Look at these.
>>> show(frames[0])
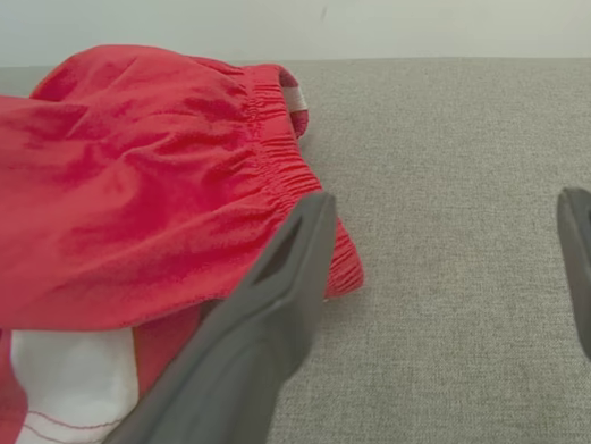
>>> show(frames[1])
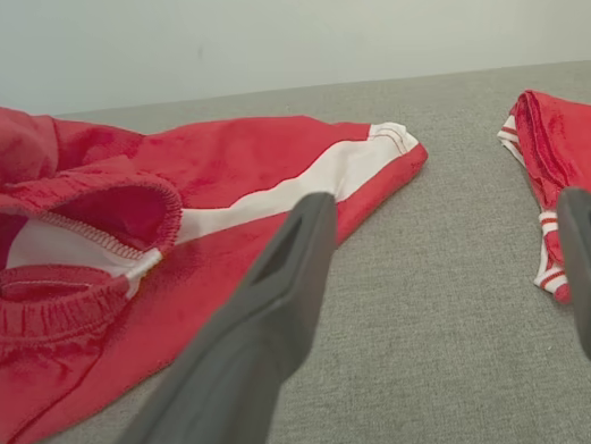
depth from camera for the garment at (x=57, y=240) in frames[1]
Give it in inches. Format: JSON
{"value_in": 10.9}

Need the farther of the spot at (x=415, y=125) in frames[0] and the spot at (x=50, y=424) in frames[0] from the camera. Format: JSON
{"value": "spot at (x=415, y=125) in frames[0]"}

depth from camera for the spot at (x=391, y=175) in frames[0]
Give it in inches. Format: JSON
{"value_in": 12.0}

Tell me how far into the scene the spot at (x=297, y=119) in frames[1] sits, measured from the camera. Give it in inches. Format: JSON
{"value_in": 15.0}

